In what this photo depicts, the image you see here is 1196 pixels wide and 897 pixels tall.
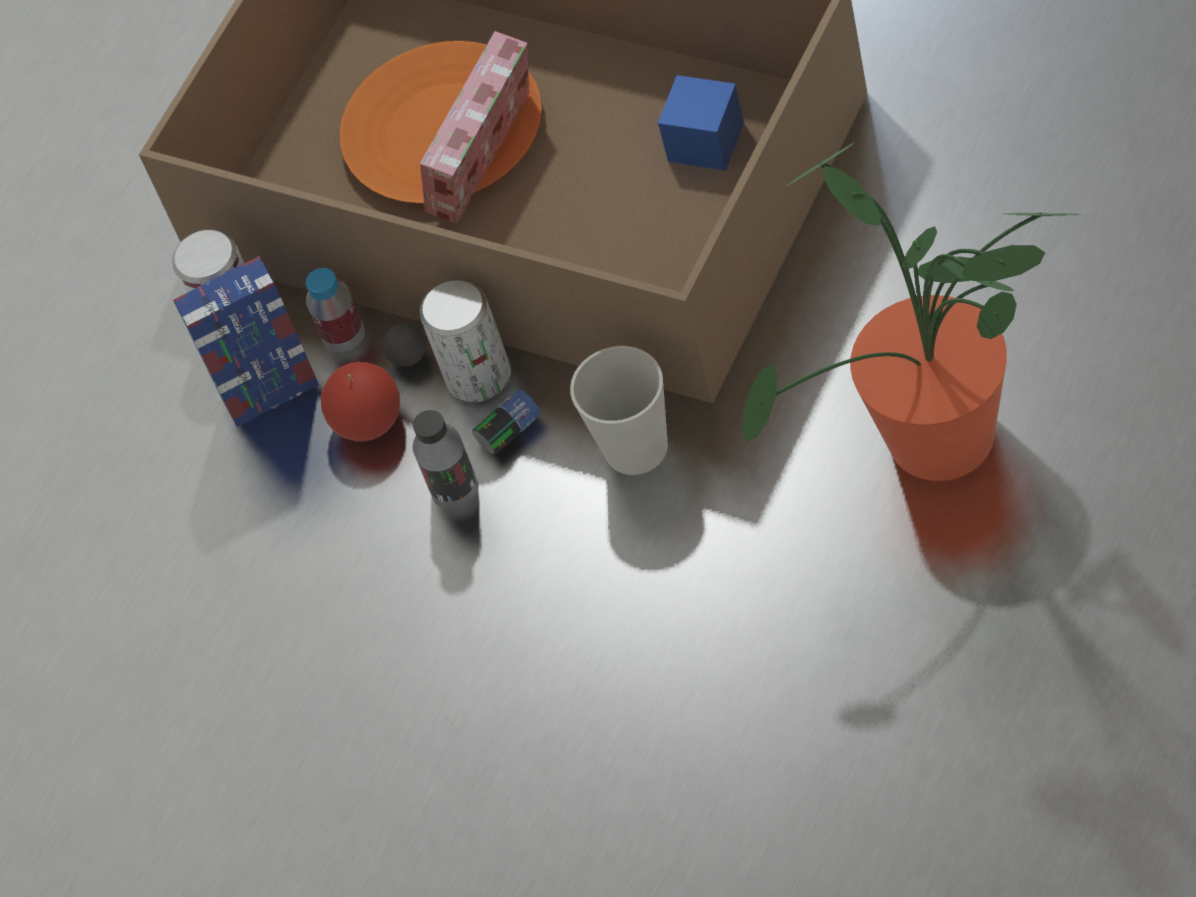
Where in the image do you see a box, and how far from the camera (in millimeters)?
(474, 128), 3211 millimeters

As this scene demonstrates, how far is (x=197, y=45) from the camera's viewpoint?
349.0 cm

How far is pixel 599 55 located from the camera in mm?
3375

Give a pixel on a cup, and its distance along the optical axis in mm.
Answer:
(623, 407), 3092 mm

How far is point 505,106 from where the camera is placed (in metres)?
3.271

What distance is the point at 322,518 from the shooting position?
311.8cm

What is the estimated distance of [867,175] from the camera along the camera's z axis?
10.590 ft

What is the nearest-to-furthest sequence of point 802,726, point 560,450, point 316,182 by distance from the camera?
point 802,726 → point 560,450 → point 316,182

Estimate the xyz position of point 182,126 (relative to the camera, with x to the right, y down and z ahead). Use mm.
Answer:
(-418, -325, 3238)

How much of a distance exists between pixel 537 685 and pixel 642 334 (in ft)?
1.154

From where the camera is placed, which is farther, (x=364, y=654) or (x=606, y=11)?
(x=606, y=11)

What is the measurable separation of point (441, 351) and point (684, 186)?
1.104 feet

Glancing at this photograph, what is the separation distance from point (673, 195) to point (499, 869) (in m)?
0.755

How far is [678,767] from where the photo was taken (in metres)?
2.898

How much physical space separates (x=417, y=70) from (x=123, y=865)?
93.3 centimetres

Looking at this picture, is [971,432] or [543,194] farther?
[543,194]

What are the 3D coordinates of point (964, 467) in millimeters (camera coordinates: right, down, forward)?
(341, 18, 2999)

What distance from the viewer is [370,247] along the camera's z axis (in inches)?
123.82

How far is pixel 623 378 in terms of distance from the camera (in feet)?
10.044
